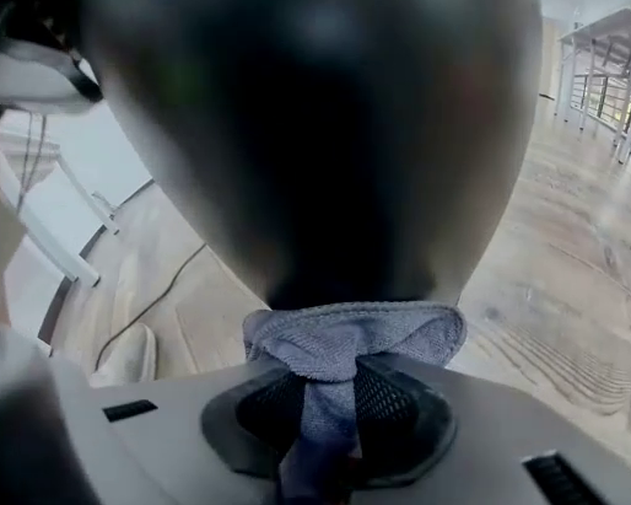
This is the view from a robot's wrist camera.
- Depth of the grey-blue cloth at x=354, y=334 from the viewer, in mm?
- 87mm.
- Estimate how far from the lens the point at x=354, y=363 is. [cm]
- 8.5cm.
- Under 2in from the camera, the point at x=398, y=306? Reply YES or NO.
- NO.
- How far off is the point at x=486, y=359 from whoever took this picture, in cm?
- 10.6cm.
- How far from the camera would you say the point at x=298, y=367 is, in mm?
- 83mm.
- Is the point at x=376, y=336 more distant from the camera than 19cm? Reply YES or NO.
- NO.
